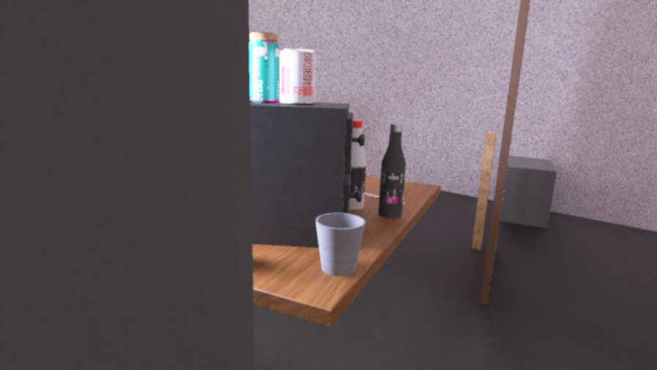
What is the direct line distance between the bottle near (392,176) and the can near (298,76) in mm? A rough figure will do. -> They're about 335 millimetres apart.
At what distance from the camera does the jar near (264,67) appear in mm? A rough figure will do. -> The jar near (264,67) sits about 823 millimetres away.
How far into the scene is pixel (43,271), counting from the camera in mm? A rough figure will do. -> 464 millimetres or so.
Tell me the distance from the viewpoint to the bottle near (392,176). Measure in mm. A rough figure will do. -> The depth is 955 millimetres.
Check the photo: how much farther is the can near (298,76) than the cup near (339,242) in mm? A rough figure will do. -> The gap is 148 millimetres.
